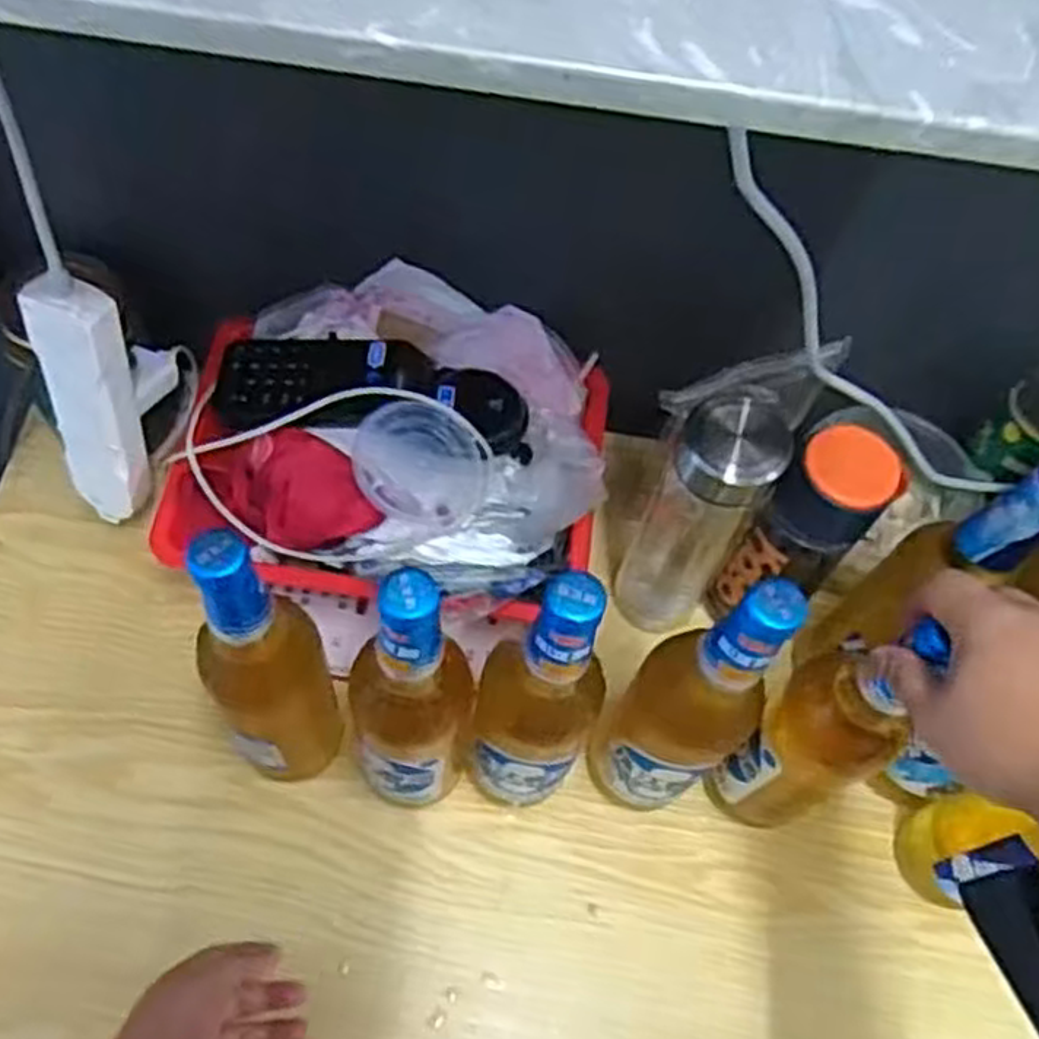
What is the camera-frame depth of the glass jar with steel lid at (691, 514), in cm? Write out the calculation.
Opposite edges: (762, 399), (624, 618)
Actual size across the line of sight ≈ 17.1 cm
Size in the image = √((762 - 624)² + (618 - 399)²) = 259 px
Focal length ≈ 990 px
Depth = focal length × actual size / size in the image = 990 × 17.1 / 259 = 65.4 cm
